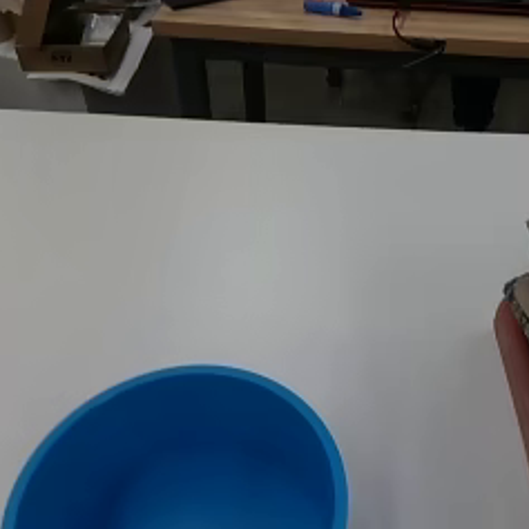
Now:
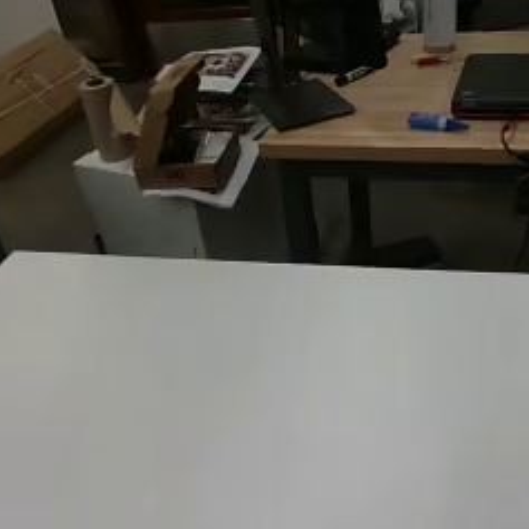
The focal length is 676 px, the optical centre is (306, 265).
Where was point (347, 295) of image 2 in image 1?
[246, 148]
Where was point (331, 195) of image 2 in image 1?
[225, 96]
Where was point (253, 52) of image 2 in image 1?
out of view
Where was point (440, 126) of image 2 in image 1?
[335, 11]
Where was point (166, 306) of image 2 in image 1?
[64, 156]
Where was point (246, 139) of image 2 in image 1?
[136, 25]
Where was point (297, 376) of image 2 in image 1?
[200, 215]
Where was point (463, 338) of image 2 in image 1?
[353, 183]
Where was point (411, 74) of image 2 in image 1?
out of view
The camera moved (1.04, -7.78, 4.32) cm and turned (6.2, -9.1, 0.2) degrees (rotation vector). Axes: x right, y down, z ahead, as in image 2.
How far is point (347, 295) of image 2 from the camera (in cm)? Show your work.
In image 1: (246, 148)
Lens distortion: small
Corrected for the turn = (246, 148) rotated by (-6.2, 9.1, -0.2) degrees = (354, 223)
Disparity in y = 223 - 295 = -72 px
Pixels from centre = 223 - 265 = -42 px
Depth = (focal length * move down - pixels from centre * move ahead) / disparity = (676 * (-7.78) - (-42) * 4.32) / (-72) = (-5259.28 - (-181.44)) / (-72) = -5077.84 / (-72) = 70.5 cm
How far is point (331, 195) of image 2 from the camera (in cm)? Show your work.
In image 1: (225, 96)
Lens distortion: small
Corrected for the turn = (225, 96) rotated by (-6.2, 9.1, -0.2) degrees = (333, 173)
Disparity in y = 173 - 195 = -22 px
Pixels from centre = 173 - 265 = -92 px
Depth = (focal length * move down - pixels from centre * move ahead) / disparity = (676 * (-7.78) - (-92) * 4.32) / (-22) = (-5259.28 - (-397.44)) / (-22) = -4861.84 / (-22) = 221.0 cm
